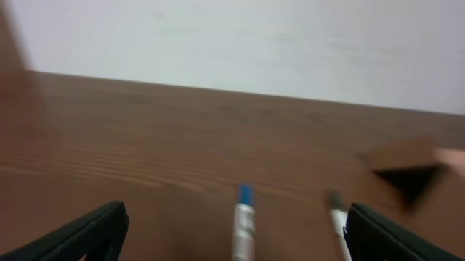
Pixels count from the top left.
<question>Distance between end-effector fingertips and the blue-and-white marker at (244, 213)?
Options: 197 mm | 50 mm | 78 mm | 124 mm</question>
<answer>197 mm</answer>
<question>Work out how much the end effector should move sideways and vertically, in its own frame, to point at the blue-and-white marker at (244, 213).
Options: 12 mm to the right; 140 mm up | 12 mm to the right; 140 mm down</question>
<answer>12 mm to the right; 140 mm down</answer>
